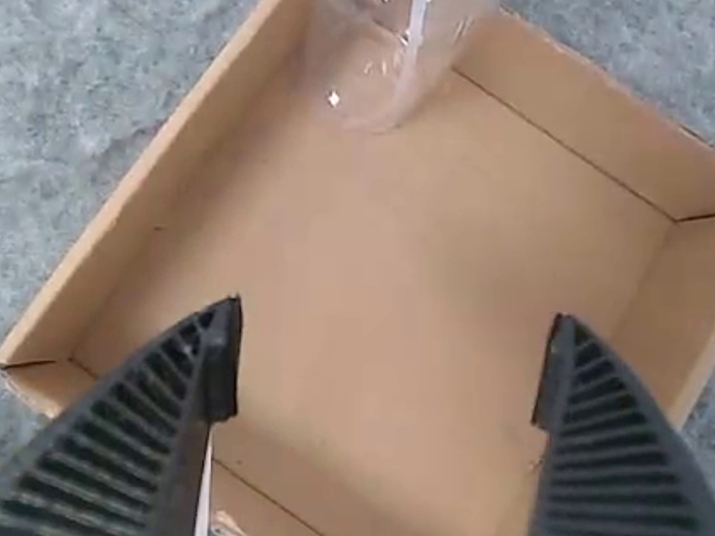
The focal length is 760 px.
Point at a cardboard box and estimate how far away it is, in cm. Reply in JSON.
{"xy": [403, 263], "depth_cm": 24.4}
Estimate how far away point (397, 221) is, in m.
0.246
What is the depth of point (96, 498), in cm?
8.8
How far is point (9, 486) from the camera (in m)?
0.087
